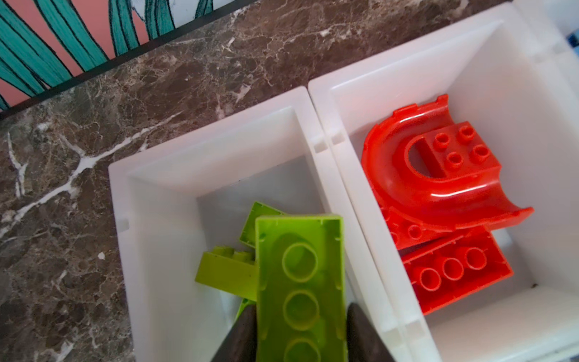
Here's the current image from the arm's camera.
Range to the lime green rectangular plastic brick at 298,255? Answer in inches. I'd estimate 3.3 inches.
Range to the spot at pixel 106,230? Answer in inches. I'd estimate 8.7 inches.
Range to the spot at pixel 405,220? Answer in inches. I'd estimate 5.8 inches.
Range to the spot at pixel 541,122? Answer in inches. I'd estimate 4.8 inches.
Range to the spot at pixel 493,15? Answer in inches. I'd estimate 5.0 inches.
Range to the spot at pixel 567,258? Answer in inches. I'd estimate 5.2 inches.
